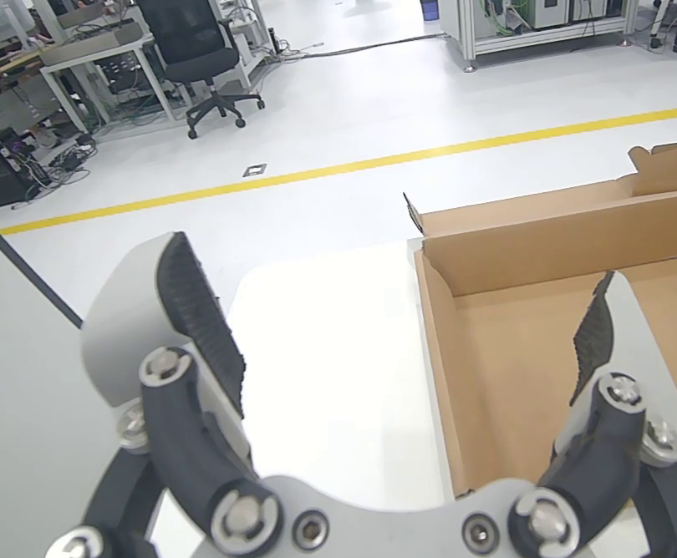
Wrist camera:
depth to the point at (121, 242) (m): 2.23
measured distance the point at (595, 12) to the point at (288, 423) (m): 3.53
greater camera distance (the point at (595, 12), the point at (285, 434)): point at (595, 12)
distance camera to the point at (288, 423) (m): 0.36
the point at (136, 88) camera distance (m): 3.99
